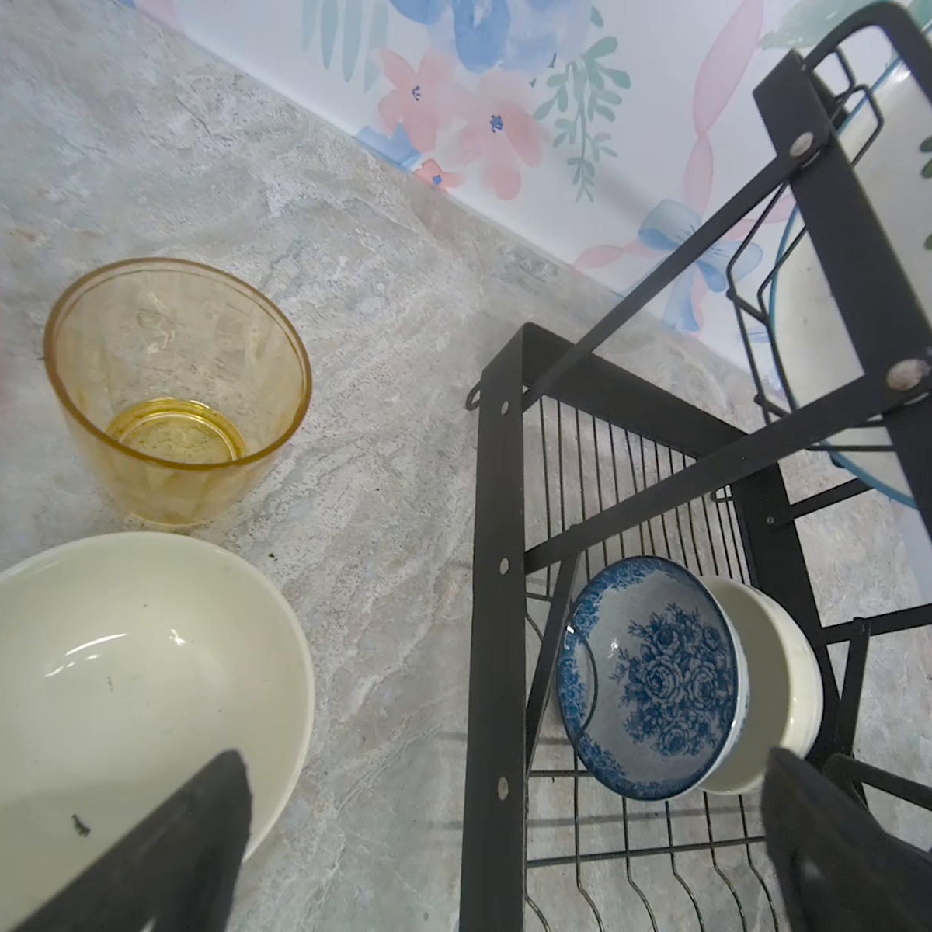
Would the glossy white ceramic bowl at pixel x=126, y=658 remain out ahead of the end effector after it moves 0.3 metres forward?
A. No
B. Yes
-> A
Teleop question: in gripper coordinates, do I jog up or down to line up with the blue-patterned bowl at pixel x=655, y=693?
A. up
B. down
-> B
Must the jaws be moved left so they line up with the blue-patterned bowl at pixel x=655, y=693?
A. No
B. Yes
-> A
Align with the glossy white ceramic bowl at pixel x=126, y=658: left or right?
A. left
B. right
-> A
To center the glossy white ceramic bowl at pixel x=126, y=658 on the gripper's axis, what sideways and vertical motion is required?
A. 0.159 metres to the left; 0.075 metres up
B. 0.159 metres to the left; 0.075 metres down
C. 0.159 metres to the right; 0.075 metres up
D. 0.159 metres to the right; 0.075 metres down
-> B
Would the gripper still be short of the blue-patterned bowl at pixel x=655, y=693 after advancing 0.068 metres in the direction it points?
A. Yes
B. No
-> A
